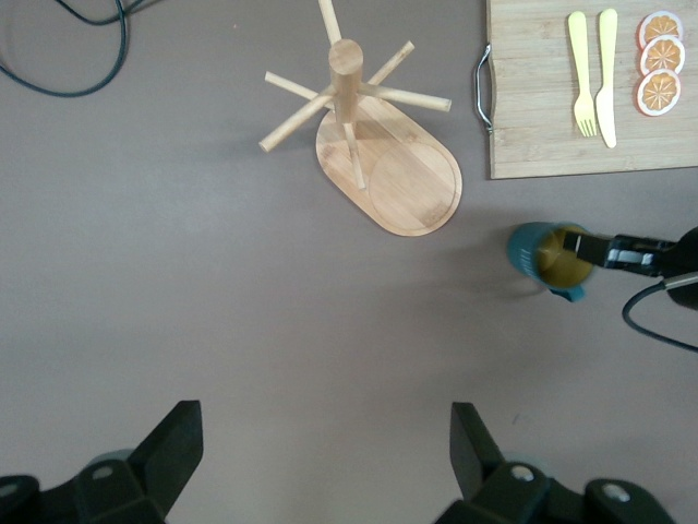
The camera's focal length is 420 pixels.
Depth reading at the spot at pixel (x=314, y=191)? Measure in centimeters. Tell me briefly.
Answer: Looks like 58.9 centimeters.
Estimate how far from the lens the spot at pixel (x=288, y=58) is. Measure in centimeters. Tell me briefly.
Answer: About 56.6 centimeters.
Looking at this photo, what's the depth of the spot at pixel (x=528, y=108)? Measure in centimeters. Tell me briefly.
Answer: That's 56.1 centimeters.
